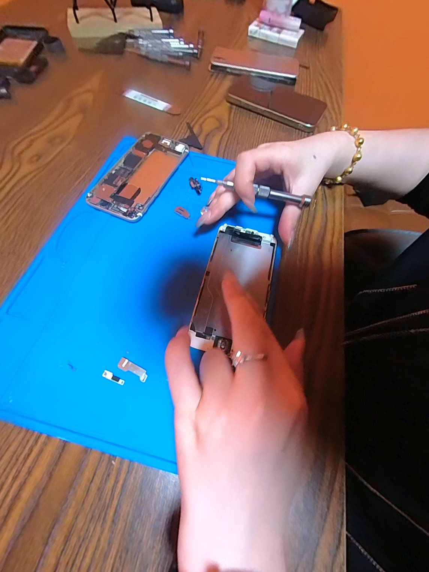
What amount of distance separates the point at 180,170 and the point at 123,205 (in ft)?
0.278

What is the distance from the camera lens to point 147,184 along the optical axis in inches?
10.05

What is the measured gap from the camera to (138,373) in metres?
0.171

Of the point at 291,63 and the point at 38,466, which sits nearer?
the point at 38,466

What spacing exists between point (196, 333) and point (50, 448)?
0.420ft

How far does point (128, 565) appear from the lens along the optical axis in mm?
131

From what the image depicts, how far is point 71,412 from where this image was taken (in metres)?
0.158

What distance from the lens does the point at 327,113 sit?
342 mm

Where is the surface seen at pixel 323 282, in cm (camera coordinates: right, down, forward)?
(10.7, -0.4, 21.2)

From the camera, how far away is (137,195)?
0.246 m

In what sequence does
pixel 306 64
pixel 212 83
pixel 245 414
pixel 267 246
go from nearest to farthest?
pixel 245 414 < pixel 267 246 < pixel 212 83 < pixel 306 64

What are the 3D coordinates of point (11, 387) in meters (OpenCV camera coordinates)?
(-0.152, 0.076, 0.162)

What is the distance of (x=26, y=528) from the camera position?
134 mm

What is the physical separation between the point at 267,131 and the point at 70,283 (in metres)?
0.335

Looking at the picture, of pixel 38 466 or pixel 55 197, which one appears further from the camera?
pixel 55 197

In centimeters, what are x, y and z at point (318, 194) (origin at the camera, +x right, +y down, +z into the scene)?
(13.0, -11.4, 26.9)

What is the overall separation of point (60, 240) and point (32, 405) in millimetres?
148

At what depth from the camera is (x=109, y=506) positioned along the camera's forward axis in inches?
5.53

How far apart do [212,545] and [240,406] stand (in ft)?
0.196

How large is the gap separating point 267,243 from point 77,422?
0.222 meters

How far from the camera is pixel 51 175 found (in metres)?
0.258

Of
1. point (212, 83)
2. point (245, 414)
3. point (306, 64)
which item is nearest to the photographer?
point (245, 414)
